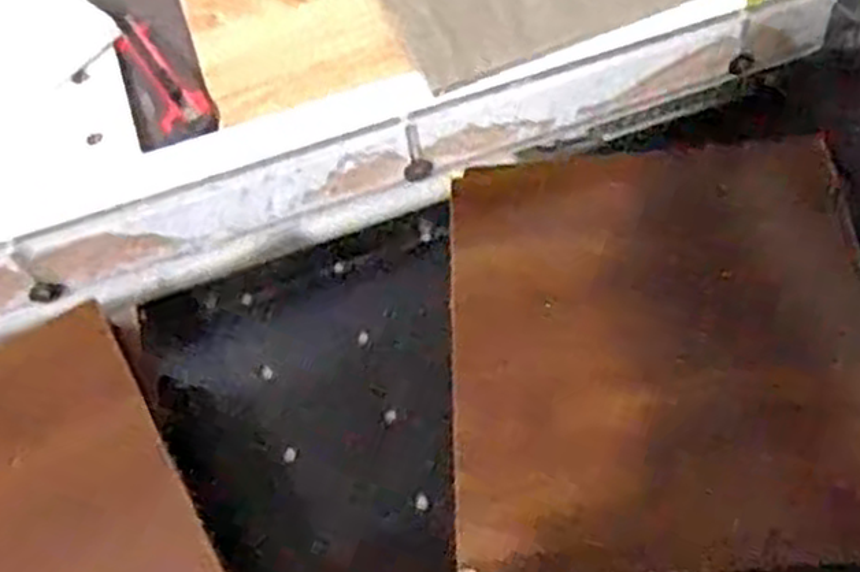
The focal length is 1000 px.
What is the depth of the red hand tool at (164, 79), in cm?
80.6
